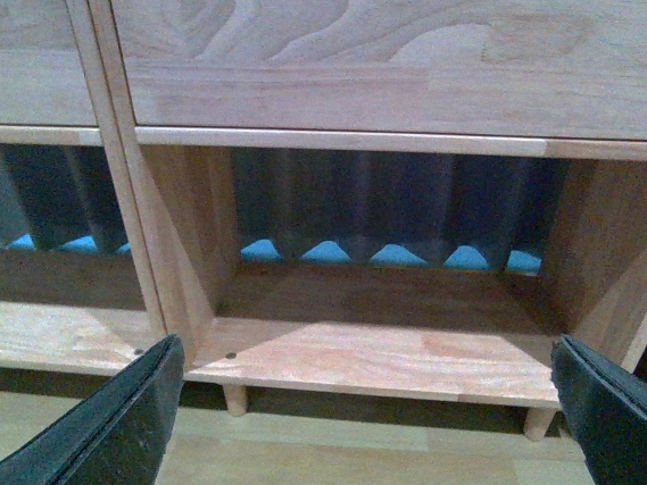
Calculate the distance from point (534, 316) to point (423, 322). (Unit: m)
0.194 meters

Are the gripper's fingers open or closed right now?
They are open

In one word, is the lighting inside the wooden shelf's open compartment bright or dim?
Dim

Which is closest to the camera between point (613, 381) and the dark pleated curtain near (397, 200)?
Point (613, 381)

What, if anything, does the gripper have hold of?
The gripper isn't holding anything.

